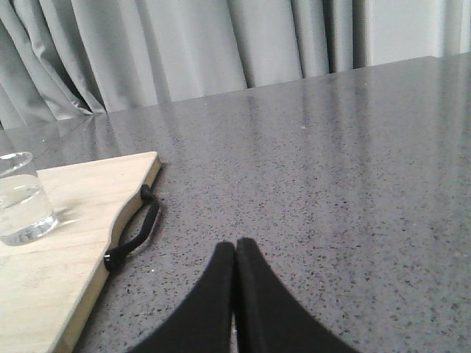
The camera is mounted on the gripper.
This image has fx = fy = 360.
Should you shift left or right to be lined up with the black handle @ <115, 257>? left
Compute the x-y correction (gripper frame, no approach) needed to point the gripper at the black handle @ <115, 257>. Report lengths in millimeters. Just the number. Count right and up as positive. (-87, -78)
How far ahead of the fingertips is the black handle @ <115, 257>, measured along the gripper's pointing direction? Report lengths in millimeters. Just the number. 122
